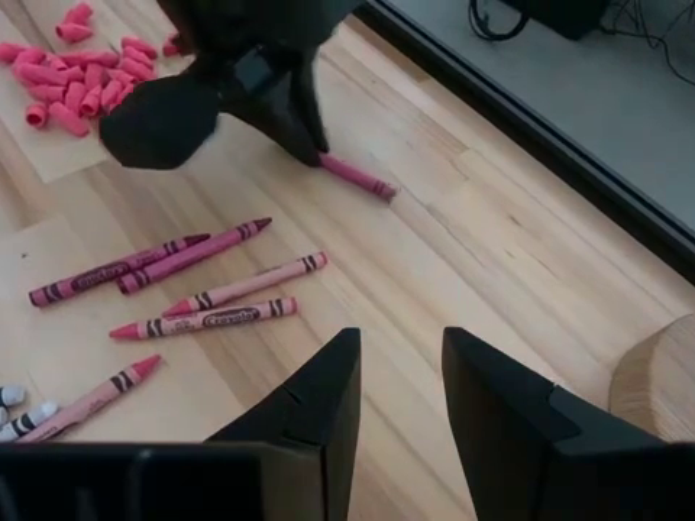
Would you say point (422,290) sits under 50 centimetres away from the camera?
1) Yes
2) No
Answer: 1) Yes
Can you tell how far point (482,80) is from the camera?
1) 37.9 centimetres
2) 27.0 centimetres
3) 19.3 centimetres
4) 53.2 centimetres
Answer: 1) 37.9 centimetres
What distance is point (47,429) from the camera at?
1) 46.8 centimetres
2) 20.0 centimetres
3) 13.1 centimetres
4) 30.6 centimetres
Answer: 2) 20.0 centimetres
Range to point (430,343)?
1) 25.2 centimetres
2) 43.9 centimetres
Answer: 1) 25.2 centimetres
Would you say point (478,401) or point (623,416) is farther from the camera?
1) point (478,401)
2) point (623,416)
Answer: 2) point (623,416)
